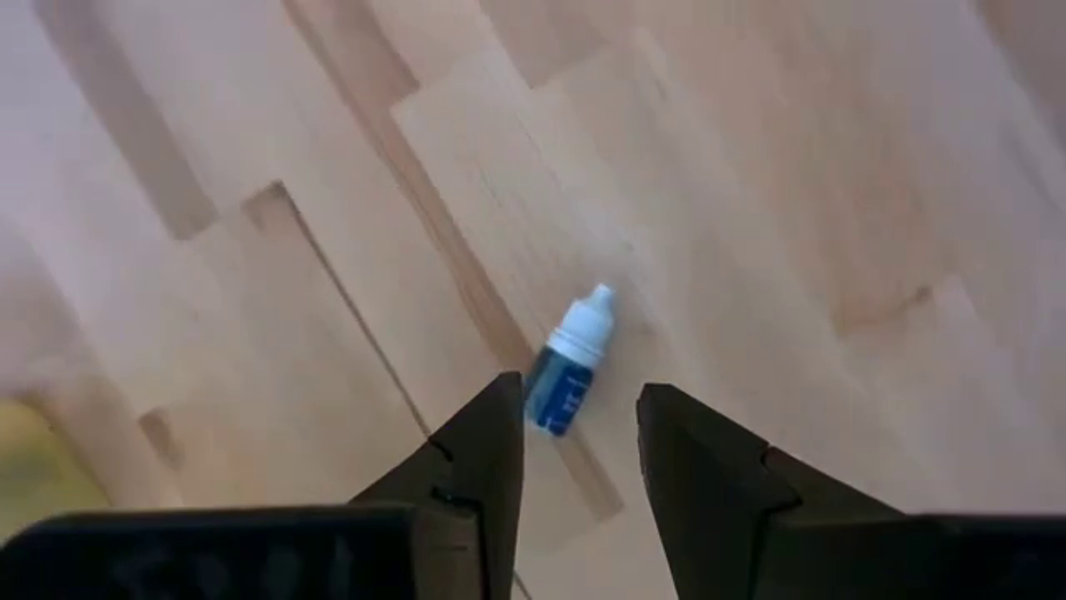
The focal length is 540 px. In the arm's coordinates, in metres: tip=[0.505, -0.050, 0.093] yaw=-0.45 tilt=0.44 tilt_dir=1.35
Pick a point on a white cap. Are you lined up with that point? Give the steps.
White cap: at (578, 339)
Where the gripper would land: (590, 381)
Offset right in the picture ~ -0.004 m
Offset up in the picture ~ 0.013 m
Picture right, in the arm's axes = (cos(yaw), sin(yaw)) = (cos(-0.45), sin(-0.45)) = (0.900, -0.435)
Picture up, in the arm's axes = (-sin(yaw), cos(yaw)) = (0.435, 0.900)
Move = offset right * picture right + offset up * picture up = -0.004 * (0.900, -0.435) + 0.013 * (0.435, 0.900) = (0.002, 0.013) m
Target = tip + move = (0.505, -0.050) + (0.002, 0.013) = (0.507, -0.037) m
Distance to move = sqrt(0.002**2 + 0.013**2) = 0.013 m
Lined up (within 0.02 m)? 0.013 < 0.02, so yes
